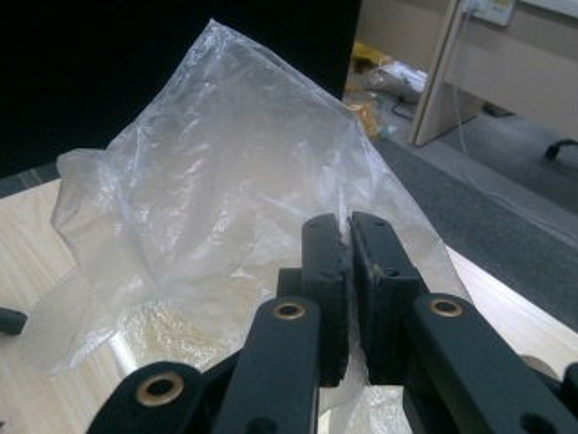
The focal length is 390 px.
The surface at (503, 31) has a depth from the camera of 1328 mm.
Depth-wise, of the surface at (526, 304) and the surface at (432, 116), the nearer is the surface at (526, 304).
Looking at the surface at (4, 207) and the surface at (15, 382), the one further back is the surface at (4, 207).
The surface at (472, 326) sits 63 mm from the camera.
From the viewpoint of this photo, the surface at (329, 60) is 1404 mm away.
